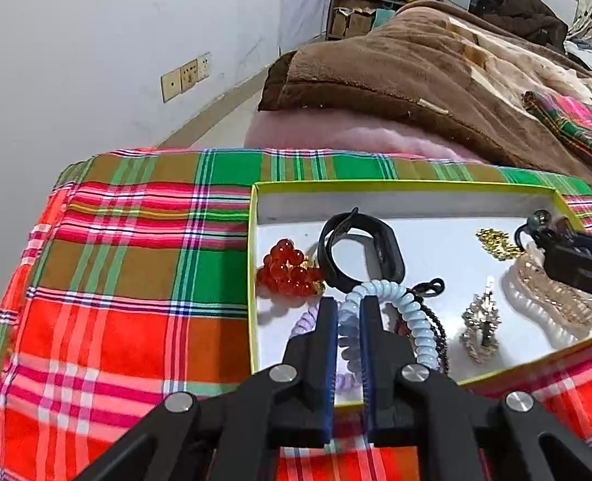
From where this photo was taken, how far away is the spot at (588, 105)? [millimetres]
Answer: 618 mm.
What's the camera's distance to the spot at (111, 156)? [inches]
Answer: 11.4 in.
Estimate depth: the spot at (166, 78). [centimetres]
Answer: 91.4 cm.
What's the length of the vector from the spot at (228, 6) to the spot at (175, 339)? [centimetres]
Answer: 123.4 cm.
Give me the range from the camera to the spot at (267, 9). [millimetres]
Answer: 1237 mm.
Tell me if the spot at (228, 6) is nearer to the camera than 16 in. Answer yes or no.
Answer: No.
